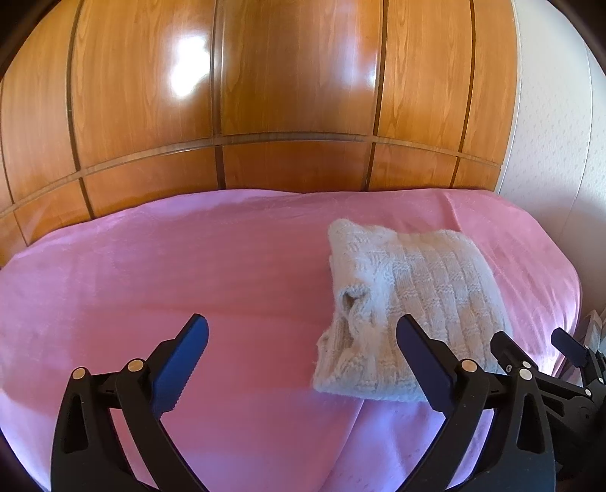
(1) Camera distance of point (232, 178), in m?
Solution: about 0.528 m
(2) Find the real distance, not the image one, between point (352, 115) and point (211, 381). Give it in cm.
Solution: about 61.0 cm
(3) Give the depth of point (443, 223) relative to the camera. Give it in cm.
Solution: about 48.2 cm
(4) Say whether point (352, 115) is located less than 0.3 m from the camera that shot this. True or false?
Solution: false
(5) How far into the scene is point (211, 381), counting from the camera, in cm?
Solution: about 21.3 cm
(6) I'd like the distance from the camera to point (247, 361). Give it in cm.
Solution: about 24.0 cm
